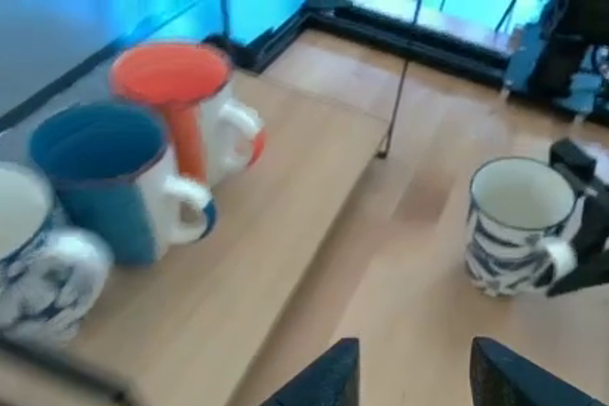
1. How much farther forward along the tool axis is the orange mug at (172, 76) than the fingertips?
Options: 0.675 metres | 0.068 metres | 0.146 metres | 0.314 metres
0.314 metres
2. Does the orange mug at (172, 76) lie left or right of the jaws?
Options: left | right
left
